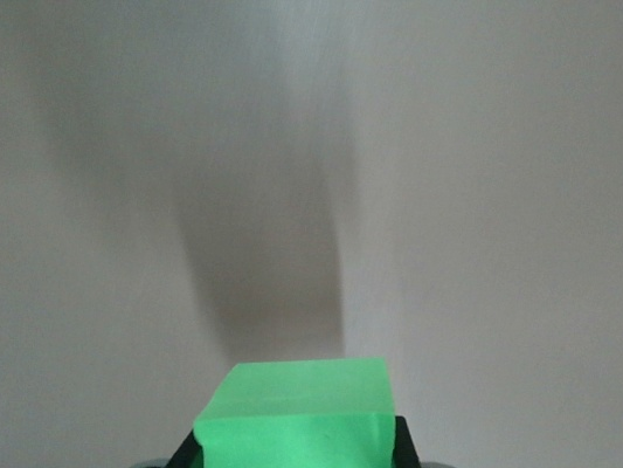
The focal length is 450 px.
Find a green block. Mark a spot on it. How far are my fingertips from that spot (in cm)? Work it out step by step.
Where the fingertips would meet: at (302, 457), depth ~ 16.4 cm
Green block: at (295, 435), depth ~ 12.9 cm
Ahead = object depth - fingertip depth = 12.9 - 16.4 = -3.5 cm
Right of the fingertips ~ 0.0 cm
Down from the fingertips ~ -1.9 cm
Straight-line distance = sqrt(ahead**2 + right**2 + down**2) = sqrt((-3.5)**2 + 0.0**2 + (-1.9)**2) = 4.0 cm
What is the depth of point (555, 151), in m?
0.24
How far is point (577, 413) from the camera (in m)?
0.28
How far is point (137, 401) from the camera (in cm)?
25.1
